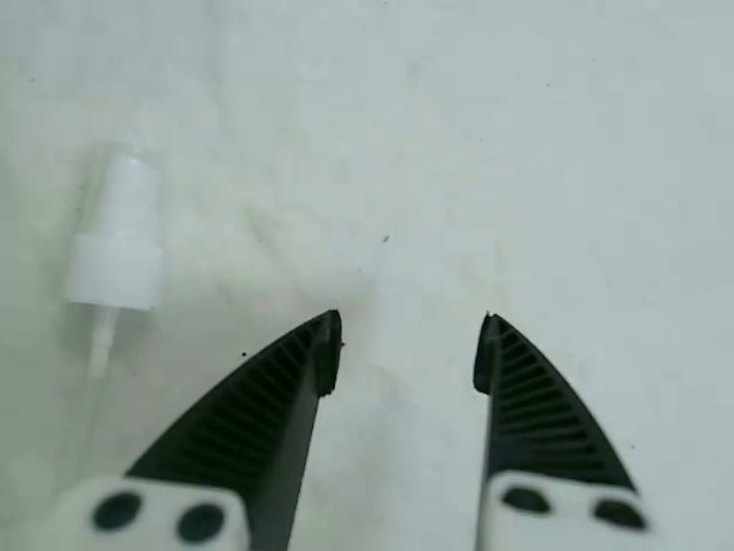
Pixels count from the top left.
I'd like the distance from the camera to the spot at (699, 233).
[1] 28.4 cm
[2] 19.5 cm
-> [2]
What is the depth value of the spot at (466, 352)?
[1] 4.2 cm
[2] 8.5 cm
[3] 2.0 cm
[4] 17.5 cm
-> [4]
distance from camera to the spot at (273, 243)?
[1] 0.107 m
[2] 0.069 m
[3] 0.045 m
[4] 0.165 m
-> [4]
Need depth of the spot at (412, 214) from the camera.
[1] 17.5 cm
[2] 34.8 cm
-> [1]
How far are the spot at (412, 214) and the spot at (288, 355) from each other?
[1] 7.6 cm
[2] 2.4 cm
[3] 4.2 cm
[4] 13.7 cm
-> [1]
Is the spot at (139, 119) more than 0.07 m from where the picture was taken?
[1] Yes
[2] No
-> [1]
